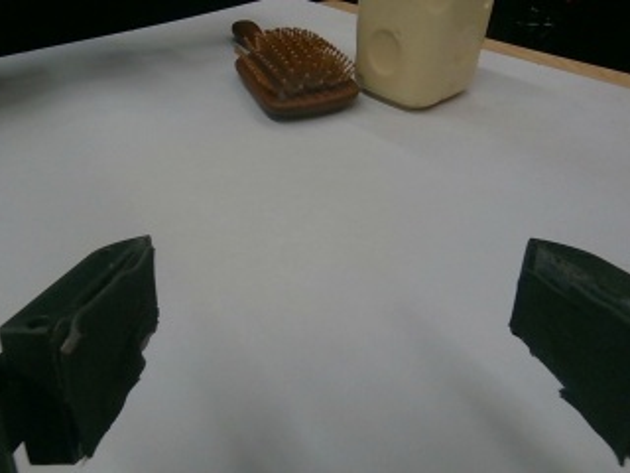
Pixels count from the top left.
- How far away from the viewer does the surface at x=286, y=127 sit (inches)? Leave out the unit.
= 13.1
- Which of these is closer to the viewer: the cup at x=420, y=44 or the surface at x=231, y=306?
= surface at x=231, y=306
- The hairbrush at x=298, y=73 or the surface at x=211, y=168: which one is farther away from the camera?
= hairbrush at x=298, y=73
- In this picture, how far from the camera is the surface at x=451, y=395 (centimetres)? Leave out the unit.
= 16.9
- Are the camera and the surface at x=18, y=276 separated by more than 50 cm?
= no
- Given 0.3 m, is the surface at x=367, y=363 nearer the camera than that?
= yes
